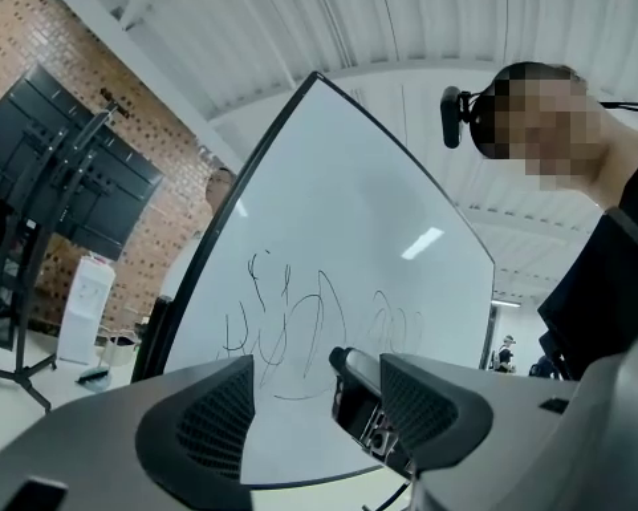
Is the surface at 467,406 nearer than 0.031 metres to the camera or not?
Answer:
No
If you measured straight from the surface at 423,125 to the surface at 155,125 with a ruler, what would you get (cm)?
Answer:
Around 257 centimetres, point to point.
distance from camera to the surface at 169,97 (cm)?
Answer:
That's 147 centimetres.
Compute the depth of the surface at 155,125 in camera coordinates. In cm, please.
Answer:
Its depth is about 147 centimetres.
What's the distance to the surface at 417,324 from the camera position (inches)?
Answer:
About 19 inches.
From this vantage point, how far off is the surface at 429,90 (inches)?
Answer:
Estimated at 46 inches.
